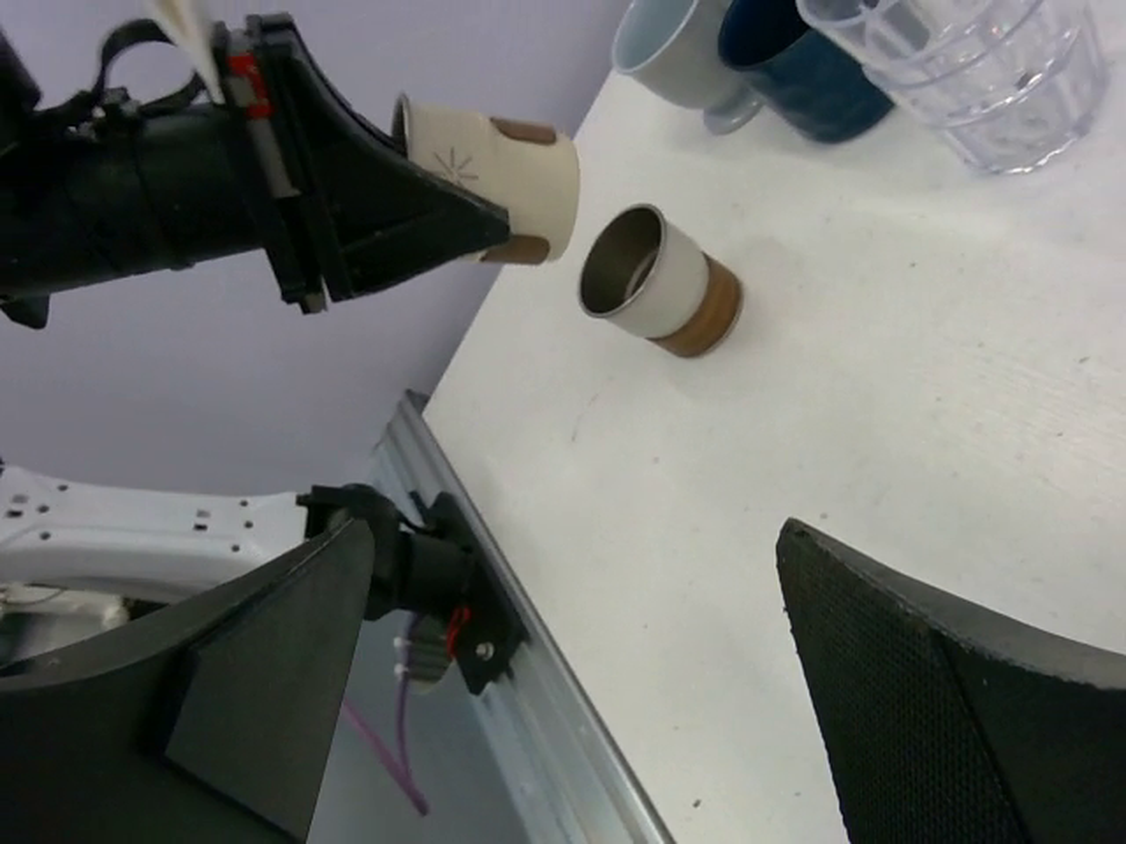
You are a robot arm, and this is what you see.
Any idea how wide the cup near (x=694, y=291) is? I need it in centimeters. Tell me briefly.
Answer: Side to side, the width of the cup near (x=694, y=291) is about 6.7 cm.
What is the true length of the cup near (x=694, y=291), not its size in pixels? I need it in centimeters. Tell me briefly.
Answer: From one end to the other, the cup near (x=694, y=291) is roughly 10.5 cm.
So how far away from us is the navy mug in this picture? I need it in centimeters. Tell me briefly.
Answer: The camera sees the navy mug at a depth of 38.0 cm.
